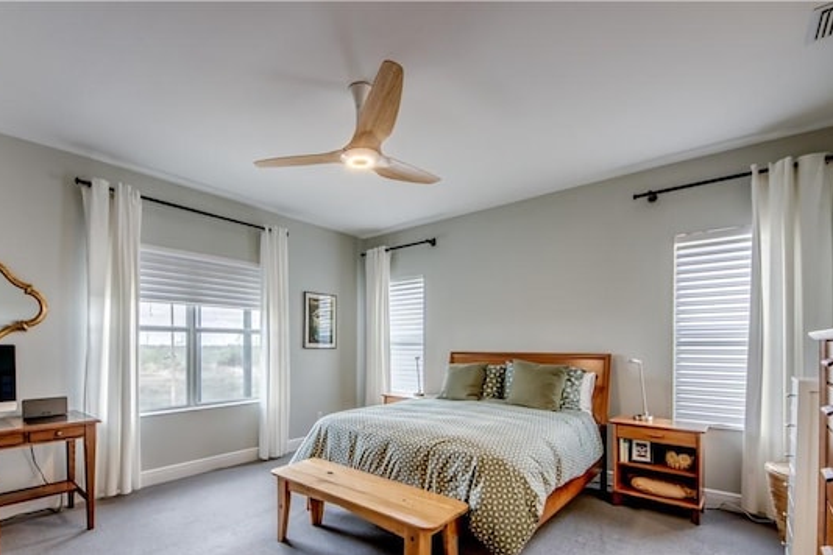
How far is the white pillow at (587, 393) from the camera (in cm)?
362.6
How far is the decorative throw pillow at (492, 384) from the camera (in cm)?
404.7
